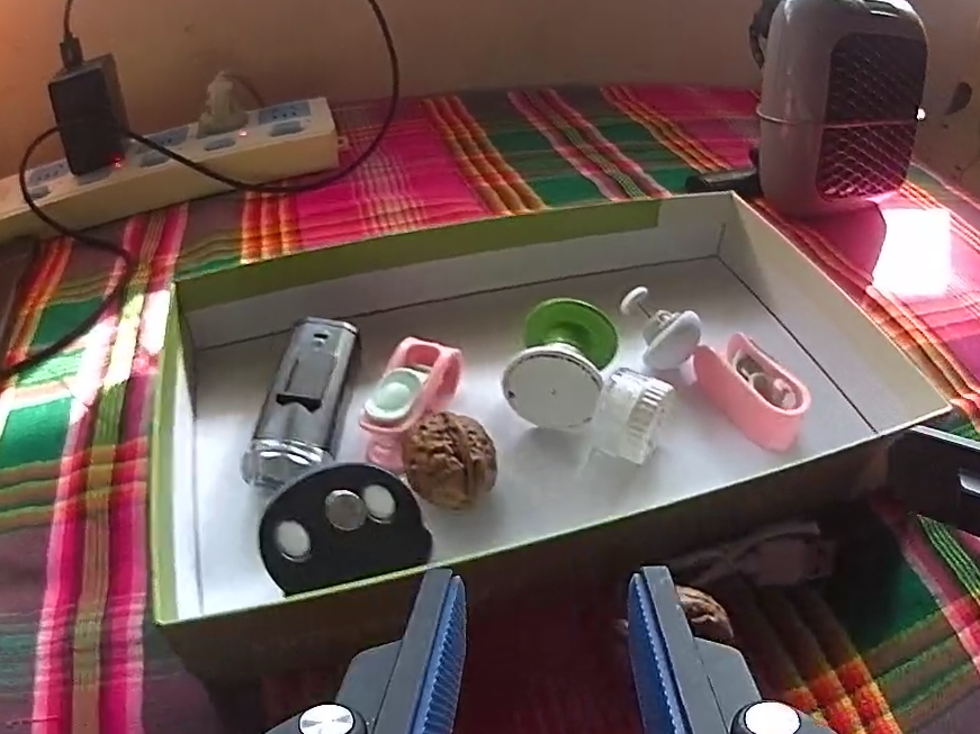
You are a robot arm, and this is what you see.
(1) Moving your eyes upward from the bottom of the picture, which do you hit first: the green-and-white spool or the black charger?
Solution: The green-and-white spool
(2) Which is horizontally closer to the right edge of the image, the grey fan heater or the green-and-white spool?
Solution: The grey fan heater
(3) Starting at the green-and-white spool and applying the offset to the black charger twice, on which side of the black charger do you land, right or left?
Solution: Left
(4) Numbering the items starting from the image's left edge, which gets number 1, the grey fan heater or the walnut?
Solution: The walnut
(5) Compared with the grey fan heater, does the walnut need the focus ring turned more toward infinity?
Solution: No
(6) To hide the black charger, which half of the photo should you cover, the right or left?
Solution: Left
